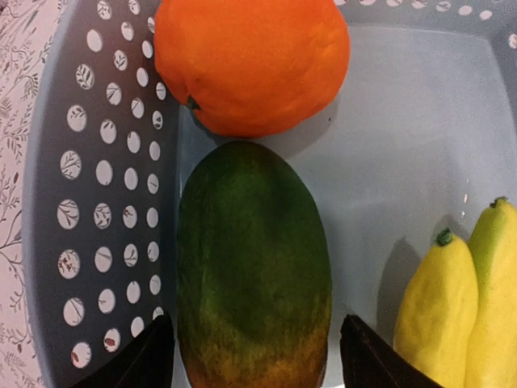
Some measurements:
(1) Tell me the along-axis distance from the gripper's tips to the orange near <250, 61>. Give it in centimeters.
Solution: 2 cm
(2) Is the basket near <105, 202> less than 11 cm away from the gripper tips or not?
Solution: yep
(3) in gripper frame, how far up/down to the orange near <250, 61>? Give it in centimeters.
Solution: 9 cm up
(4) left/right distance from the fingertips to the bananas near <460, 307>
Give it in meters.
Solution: 0.07 m right
